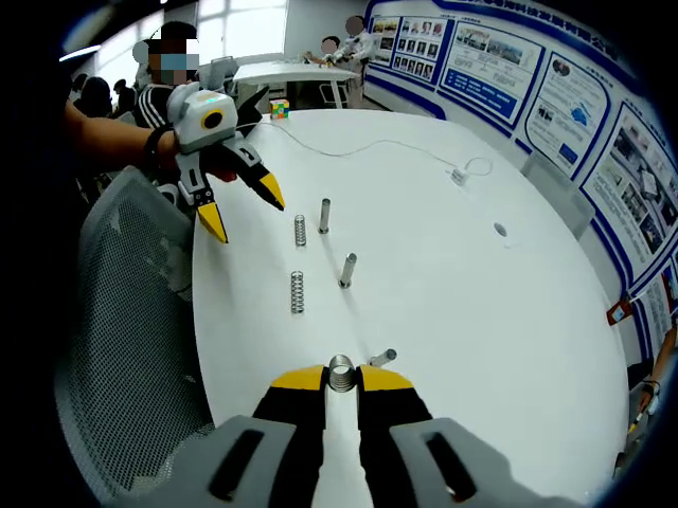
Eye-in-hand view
[request] What's the camera's distance to the held spring at pixel x=339, y=373? Report lengths in millimeters.
[reply] 115 millimeters
[request] What's the camera's distance to the spot at pixel x=322, y=159? Report lengths in millimeters.
[reply] 458 millimeters
[request] What's the camera's distance to the spot at pixel x=324, y=131? Report lengths in millimeters.
[reply] 555 millimeters
[request] What's the camera's distance to the spot at pixel x=381, y=347? Report lengths in millimeters.
[reply] 244 millimeters
[request] What's the camera's distance to the spot at pixel x=483, y=105? Report lengths in millimeters.
[reply] 1541 millimeters
